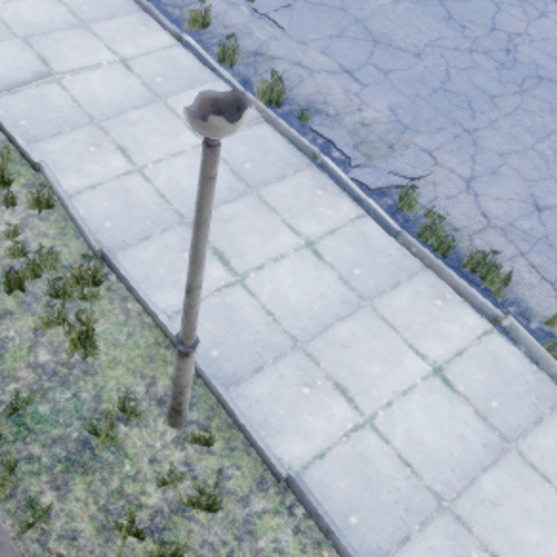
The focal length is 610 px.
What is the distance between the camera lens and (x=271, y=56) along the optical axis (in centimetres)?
943

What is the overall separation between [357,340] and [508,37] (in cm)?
735

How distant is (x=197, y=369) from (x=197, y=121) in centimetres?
331

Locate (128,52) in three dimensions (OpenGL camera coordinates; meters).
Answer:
(-2.17, 3.19, -8.84)

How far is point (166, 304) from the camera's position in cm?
619

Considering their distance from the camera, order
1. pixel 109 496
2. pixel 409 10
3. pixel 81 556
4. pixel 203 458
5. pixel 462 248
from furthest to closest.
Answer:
1. pixel 409 10
2. pixel 462 248
3. pixel 203 458
4. pixel 109 496
5. pixel 81 556

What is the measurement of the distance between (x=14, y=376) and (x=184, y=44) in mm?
5878

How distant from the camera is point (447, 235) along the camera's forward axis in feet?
23.6

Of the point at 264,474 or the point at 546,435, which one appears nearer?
the point at 264,474

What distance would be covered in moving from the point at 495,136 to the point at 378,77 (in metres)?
1.92

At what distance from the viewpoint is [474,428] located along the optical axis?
5.96m

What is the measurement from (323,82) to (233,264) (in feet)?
12.7

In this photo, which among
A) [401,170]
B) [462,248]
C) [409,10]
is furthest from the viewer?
[409,10]

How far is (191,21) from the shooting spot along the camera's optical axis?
30.9 ft

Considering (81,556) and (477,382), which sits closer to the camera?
(81,556)

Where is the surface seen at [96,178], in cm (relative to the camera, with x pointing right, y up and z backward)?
(-216, 116, -714)

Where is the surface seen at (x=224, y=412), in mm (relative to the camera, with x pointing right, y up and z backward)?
(-517, -1254, -5530)

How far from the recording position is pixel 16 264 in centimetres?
614

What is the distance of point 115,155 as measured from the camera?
7443 mm

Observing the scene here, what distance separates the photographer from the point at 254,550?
4.80m

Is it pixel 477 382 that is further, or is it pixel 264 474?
pixel 477 382

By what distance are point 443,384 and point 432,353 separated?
14.2 inches

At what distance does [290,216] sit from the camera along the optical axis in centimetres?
734
